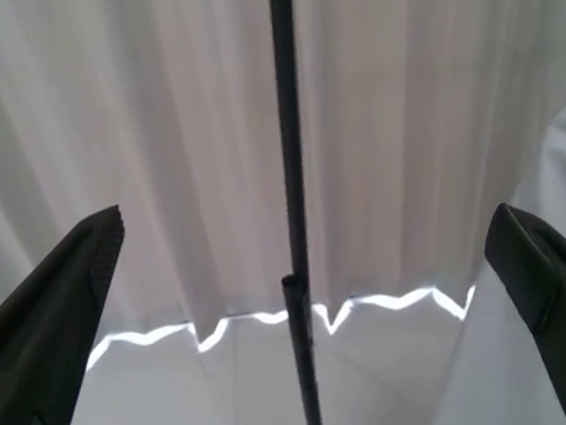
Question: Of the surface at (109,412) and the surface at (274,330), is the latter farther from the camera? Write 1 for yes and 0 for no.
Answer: 1

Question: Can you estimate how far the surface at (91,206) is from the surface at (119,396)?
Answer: 1.7 feet.

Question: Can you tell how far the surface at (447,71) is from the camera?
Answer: 3.6 feet.

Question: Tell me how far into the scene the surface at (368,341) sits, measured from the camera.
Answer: 4.4 feet.

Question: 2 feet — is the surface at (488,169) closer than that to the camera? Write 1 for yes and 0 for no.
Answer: 0

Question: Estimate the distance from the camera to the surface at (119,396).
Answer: 4.0 feet.

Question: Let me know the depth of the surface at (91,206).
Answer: 3.8 feet.

